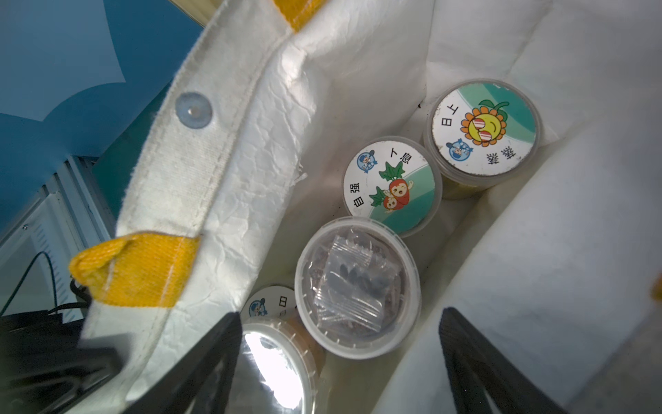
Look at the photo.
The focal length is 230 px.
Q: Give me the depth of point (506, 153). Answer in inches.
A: It's roughly 6.6 in from the lens.
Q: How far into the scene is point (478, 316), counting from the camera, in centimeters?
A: Depth: 11.6 cm.
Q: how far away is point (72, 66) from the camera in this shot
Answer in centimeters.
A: 34.7 cm.
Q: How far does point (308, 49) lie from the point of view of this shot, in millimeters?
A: Roughly 105 mm.
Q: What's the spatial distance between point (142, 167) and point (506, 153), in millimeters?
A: Straight line: 216 mm.
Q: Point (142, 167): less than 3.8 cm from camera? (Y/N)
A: N
